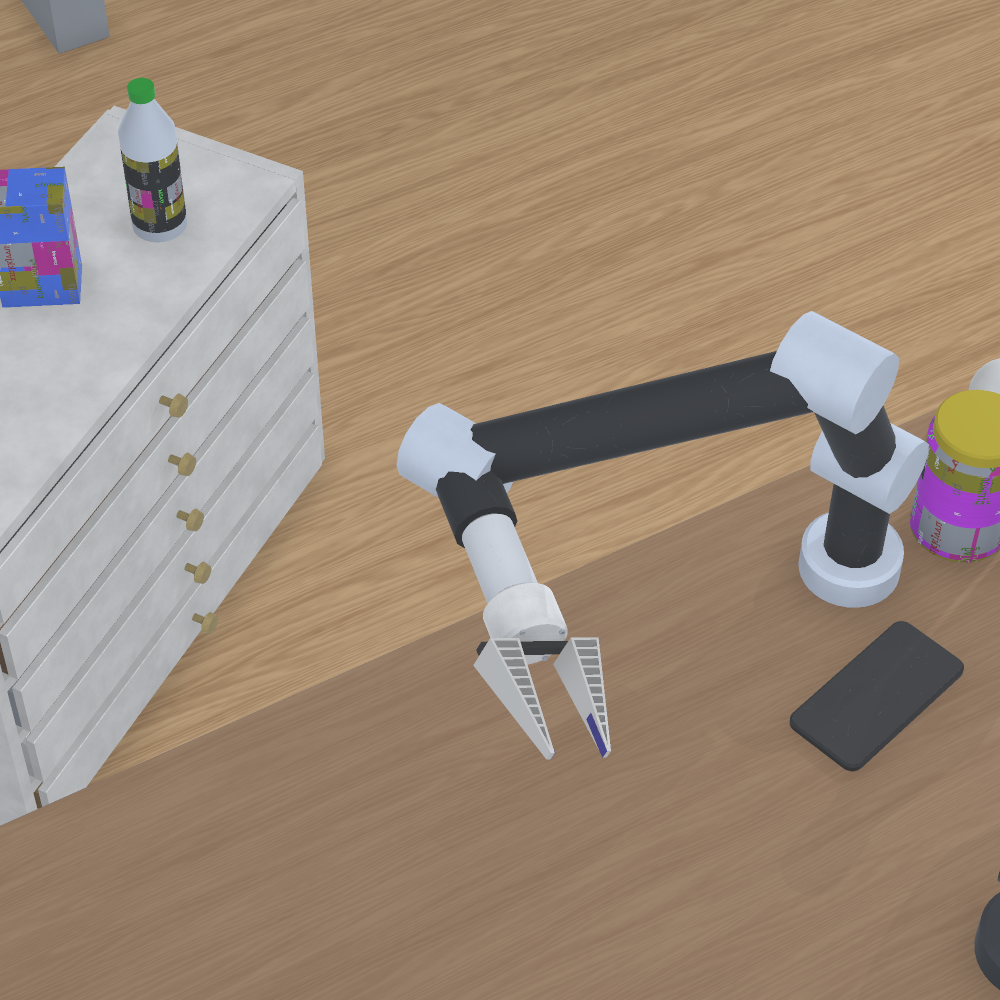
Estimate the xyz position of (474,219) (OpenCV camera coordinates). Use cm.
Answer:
(-3.8, -42.0, 357.8)

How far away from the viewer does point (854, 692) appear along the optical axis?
1.976 metres

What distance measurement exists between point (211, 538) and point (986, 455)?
4.143 ft

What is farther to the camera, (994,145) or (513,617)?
(994,145)

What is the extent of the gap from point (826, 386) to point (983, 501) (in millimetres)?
322

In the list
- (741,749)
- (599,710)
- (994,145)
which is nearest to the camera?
(599,710)

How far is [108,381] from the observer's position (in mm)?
2645

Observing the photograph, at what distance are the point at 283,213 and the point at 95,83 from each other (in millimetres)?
1050

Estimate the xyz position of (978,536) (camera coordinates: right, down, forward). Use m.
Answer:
(0.409, 0.031, 2.043)

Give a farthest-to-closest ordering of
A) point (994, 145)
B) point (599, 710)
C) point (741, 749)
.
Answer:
point (994, 145), point (741, 749), point (599, 710)

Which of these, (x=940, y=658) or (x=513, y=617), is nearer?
(x=513, y=617)

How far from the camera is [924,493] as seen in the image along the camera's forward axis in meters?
2.042

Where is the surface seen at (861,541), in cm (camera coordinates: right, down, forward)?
(30.2, 3.5, 200.1)

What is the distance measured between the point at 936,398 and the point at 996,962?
165.0 centimetres

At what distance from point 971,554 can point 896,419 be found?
1275 millimetres

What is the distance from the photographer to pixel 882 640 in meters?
2.011

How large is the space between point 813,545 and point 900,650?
117 mm

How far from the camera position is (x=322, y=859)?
1879 mm

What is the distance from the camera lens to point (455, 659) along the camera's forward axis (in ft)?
6.583

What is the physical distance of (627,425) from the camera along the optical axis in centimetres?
181.0

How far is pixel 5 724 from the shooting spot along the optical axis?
8.733 feet

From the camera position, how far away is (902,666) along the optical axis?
1.994 meters
